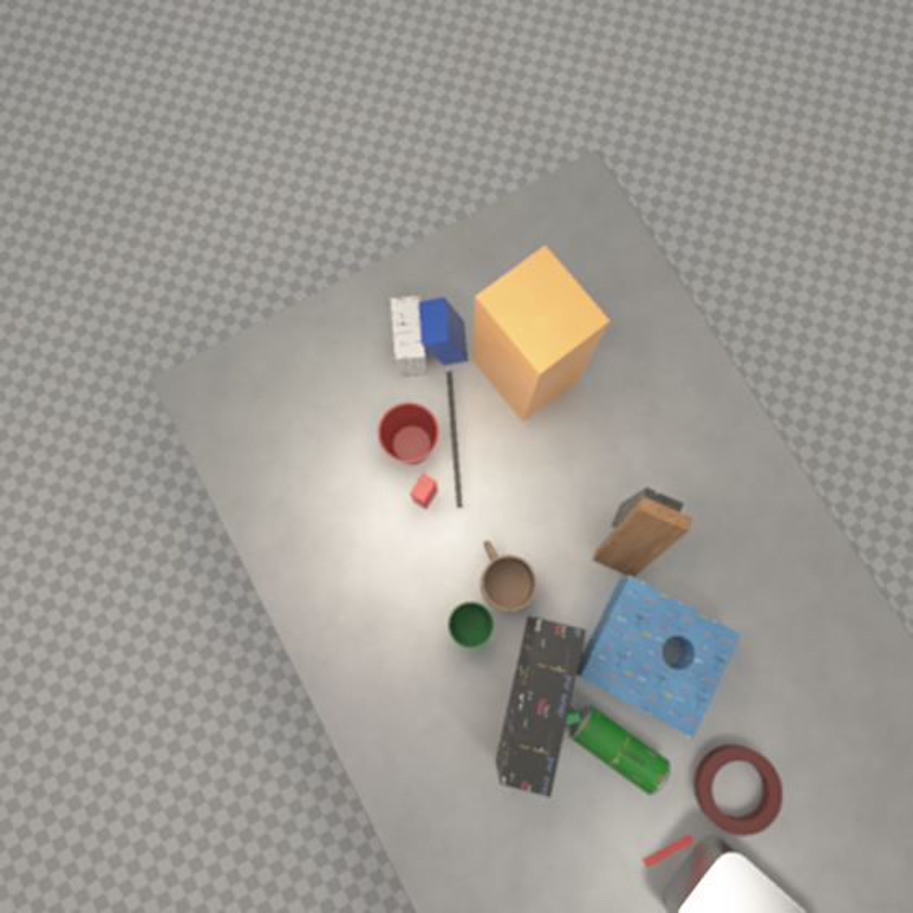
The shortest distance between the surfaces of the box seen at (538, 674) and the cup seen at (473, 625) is 4.7cm.
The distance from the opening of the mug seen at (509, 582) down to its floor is 6.2cm.
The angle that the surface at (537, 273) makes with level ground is 0°.
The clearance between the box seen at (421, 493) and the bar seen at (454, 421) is 2.5cm.
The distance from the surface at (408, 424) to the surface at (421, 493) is 14.2cm.
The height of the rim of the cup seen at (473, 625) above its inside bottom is 9.1cm.
